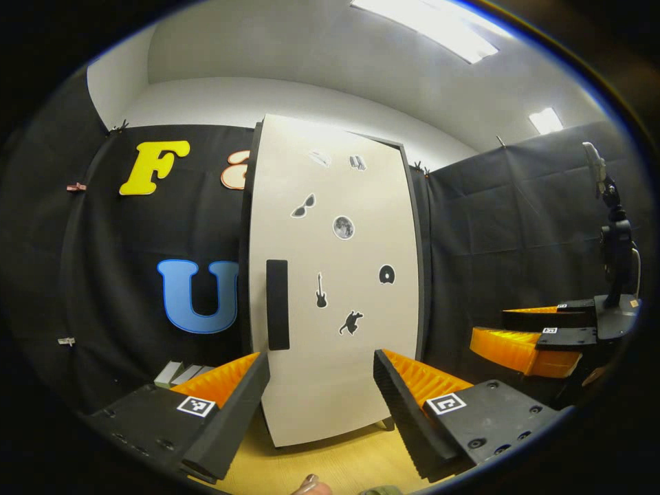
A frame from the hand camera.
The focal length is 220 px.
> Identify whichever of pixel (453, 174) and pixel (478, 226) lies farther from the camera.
Pixel (453, 174)
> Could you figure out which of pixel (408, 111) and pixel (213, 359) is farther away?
Pixel (408, 111)
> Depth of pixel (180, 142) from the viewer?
73.0cm
